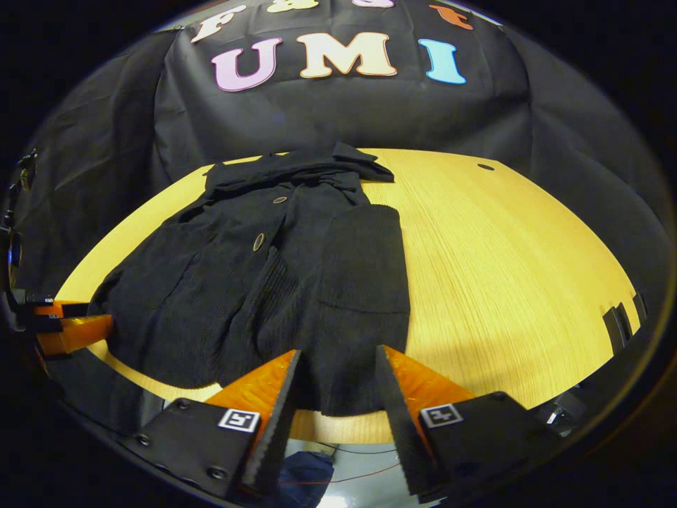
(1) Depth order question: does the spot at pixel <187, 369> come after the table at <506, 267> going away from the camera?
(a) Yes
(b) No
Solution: (b) No
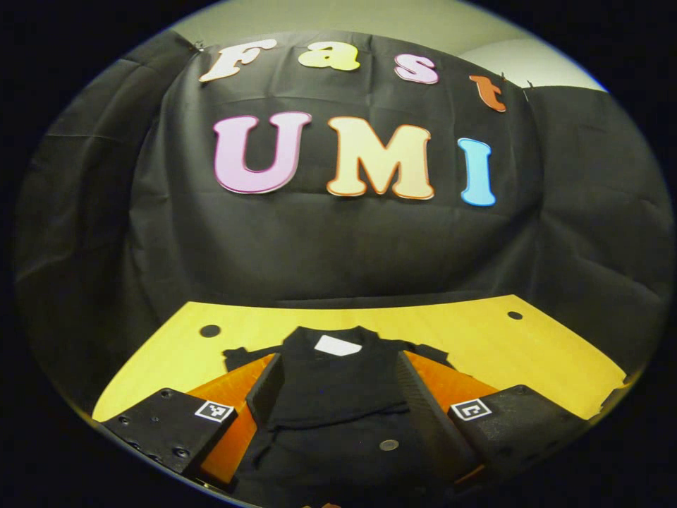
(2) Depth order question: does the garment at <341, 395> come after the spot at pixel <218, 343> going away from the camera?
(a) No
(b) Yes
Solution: (a) No
